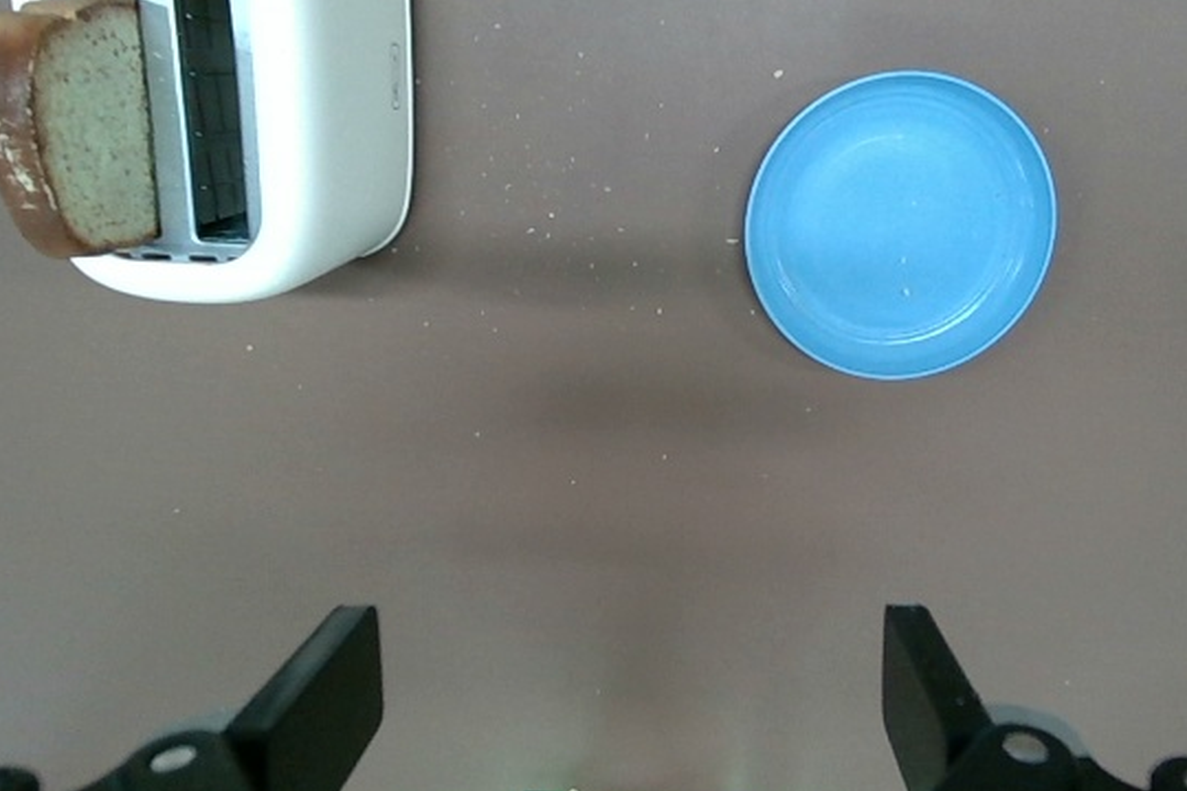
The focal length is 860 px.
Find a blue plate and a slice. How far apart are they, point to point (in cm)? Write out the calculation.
Blue plate: at (904, 203), depth ≈ 55.1 cm
Slice: at (62, 95), depth ≈ 33.1 cm
Offset in the image plane ≈ 38.6 cm
Depth offset = 55.1 − 33.1 = 22.0 cm
Distance = √(offset in the image plane² + depth offset²) = √(38.6² + 22.0²) = 44.4 cm
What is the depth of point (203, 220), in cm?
41.8
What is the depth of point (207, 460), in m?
0.606
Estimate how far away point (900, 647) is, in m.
0.139
